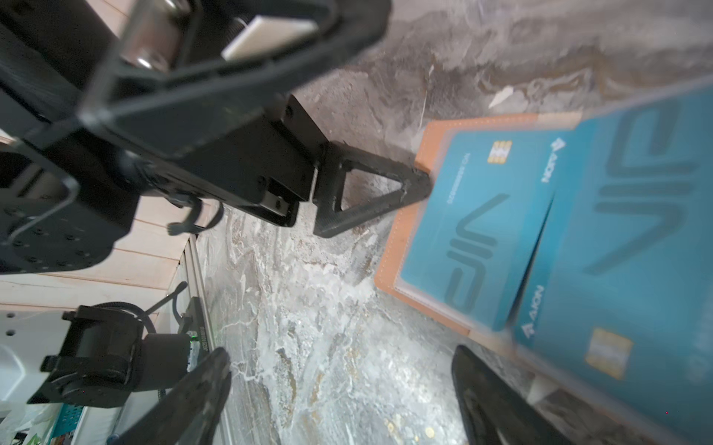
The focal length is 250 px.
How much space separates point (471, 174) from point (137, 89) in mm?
137

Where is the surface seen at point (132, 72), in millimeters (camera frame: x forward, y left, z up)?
(70, 58, 38)

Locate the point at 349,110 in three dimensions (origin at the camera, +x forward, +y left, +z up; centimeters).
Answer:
(24.8, -0.9, 10.0)

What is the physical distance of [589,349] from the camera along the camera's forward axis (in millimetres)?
79

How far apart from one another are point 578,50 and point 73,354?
44.4cm

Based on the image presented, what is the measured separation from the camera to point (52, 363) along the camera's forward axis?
0.755 feet

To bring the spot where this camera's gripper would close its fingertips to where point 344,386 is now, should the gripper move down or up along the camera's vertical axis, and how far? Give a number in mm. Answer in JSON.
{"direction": "down", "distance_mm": 53}

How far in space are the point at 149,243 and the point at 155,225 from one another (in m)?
0.04

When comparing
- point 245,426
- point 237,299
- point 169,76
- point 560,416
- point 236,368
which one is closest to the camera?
point 169,76

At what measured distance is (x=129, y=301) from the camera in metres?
0.58

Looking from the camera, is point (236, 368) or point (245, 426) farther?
point (236, 368)

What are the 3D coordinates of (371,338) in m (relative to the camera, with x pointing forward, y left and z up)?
(0.158, -0.020, -0.072)

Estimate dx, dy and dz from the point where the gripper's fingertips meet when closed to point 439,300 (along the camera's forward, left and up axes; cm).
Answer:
(2.7, -5.0, 1.3)

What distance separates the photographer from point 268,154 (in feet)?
0.47

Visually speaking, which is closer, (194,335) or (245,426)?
(245,426)

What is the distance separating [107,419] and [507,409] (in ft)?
2.84

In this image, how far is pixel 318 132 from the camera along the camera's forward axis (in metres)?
0.17

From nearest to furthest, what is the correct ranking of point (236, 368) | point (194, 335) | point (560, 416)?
point (560, 416)
point (236, 368)
point (194, 335)

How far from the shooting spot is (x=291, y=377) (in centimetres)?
20.2

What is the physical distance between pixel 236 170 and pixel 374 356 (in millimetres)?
128

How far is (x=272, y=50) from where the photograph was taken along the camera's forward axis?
0.219 feet

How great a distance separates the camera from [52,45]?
11.4cm

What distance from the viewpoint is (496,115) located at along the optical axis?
0.14 m

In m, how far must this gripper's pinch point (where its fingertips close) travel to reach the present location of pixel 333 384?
0.09

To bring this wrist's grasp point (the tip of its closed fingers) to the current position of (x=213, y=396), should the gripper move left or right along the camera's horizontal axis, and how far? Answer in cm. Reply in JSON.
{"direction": "left", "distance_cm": 3.9}

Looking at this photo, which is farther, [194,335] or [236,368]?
[194,335]

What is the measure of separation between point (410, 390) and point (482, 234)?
0.09 metres
